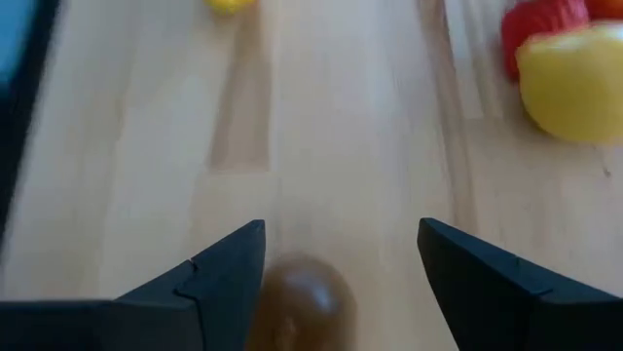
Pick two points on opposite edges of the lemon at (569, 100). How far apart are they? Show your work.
Real span ≈ 4.2 cm
Endpoints: (569, 32), (569, 139)
Span in the image = 139 - 32 = 107 px
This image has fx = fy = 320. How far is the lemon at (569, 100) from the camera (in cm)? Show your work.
Distance = focal length · real span / span in the image = 320 · 4.2 / 107 = 12.6 cm
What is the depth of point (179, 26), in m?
0.184
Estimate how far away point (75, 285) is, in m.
0.147
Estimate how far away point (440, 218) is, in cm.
14.0
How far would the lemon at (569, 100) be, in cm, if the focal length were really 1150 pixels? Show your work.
Distance = focal length · real span / span in the image = 1150 · 4.2 / 107 = 45.1 cm
